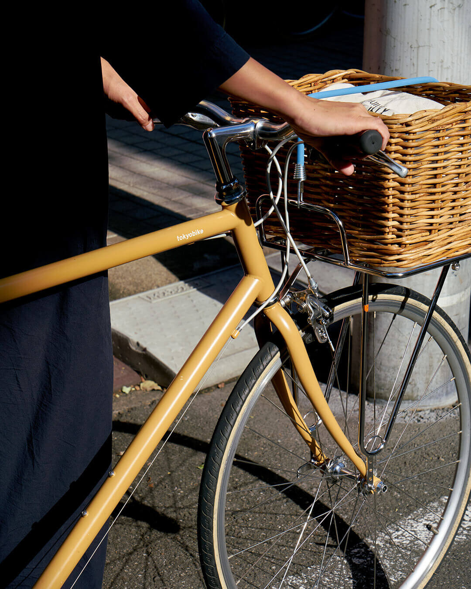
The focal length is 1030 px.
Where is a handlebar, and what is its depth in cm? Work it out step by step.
Pixel: (260, 137)
Opposite edges: (154, 121), (406, 169)
Span in pixels = sqrt((406 - 154)^2 + (169 - 121)^2) = 257 px
True span ≈ 36.6 cm
Distance = focal length * true span / span in pixels = 1030 * 36.6 / 257 = 146.7 cm
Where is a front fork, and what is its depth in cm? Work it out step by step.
Pixel: (314, 398)
Opposite edges: (264, 309), (370, 491)
Span in pixels = sqrt((370 - 264)^2 + (491 - 309)^2) = 211 px
True span ≈ 34.5 cm
Distance = focal length * true span / span in pixels = 1030 * 34.5 / 211 = 168.4 cm
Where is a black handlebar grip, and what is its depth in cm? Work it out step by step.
Pixel: (350, 145)
Opposite edges: (308, 153), (382, 139)
Span in pixels = sqrt((382 - 308)^2 + (153 - 139)^2) = 75 px
True span ≈ 10.0 cm
Distance = focal length * true span / span in pixels = 1030 * 10.0 / 75 = 137.3 cm
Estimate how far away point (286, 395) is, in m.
1.72
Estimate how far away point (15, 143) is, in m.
1.40
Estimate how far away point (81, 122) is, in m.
1.44
